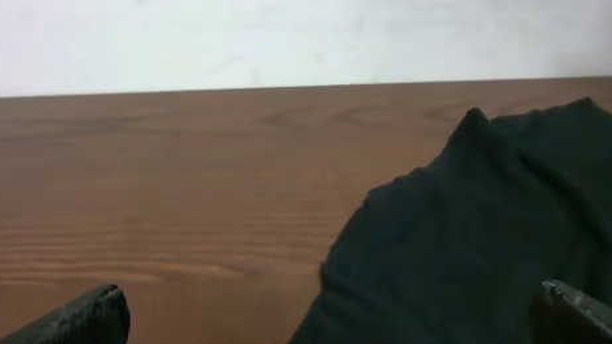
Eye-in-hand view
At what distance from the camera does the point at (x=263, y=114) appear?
536mm.
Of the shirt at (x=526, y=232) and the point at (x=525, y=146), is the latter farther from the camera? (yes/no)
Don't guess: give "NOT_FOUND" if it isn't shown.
Yes.
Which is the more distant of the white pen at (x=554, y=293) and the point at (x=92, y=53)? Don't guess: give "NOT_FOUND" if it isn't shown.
NOT_FOUND
